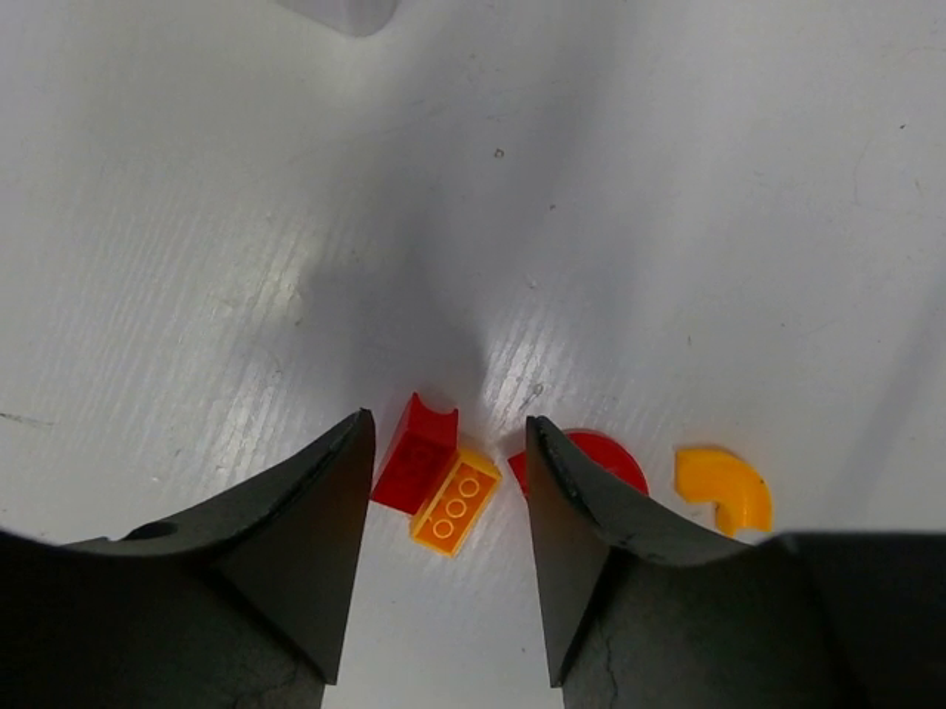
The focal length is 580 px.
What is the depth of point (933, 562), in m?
0.032
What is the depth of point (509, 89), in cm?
16.8
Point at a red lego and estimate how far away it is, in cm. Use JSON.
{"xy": [422, 449], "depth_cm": 17.5}
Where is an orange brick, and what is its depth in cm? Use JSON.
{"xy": [451, 510], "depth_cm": 18.5}
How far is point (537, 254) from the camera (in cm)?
17.9
